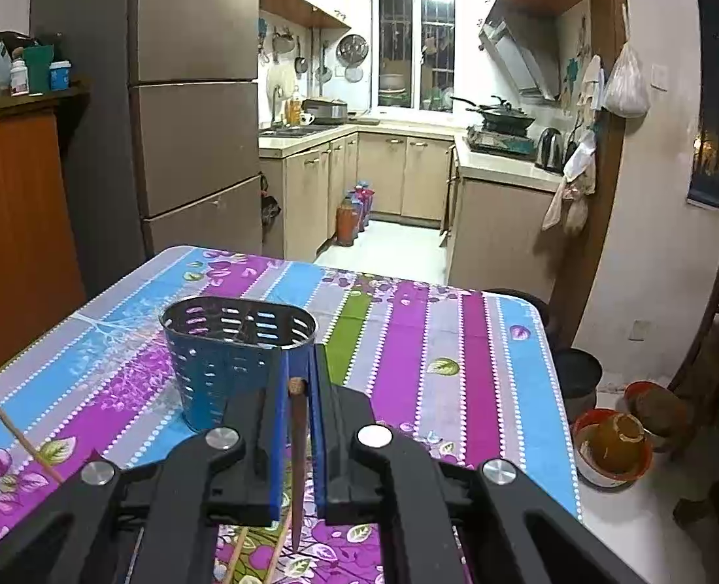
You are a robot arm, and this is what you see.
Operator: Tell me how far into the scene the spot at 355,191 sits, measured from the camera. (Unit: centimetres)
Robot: 303.6 cm.
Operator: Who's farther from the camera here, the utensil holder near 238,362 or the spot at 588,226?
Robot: The spot at 588,226.
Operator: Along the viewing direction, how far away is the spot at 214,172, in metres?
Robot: 1.132 m.
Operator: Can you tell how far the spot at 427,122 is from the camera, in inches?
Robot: 128.7 in.
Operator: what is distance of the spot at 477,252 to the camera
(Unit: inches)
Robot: 69.4 in.
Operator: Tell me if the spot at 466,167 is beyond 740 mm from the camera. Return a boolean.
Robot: True
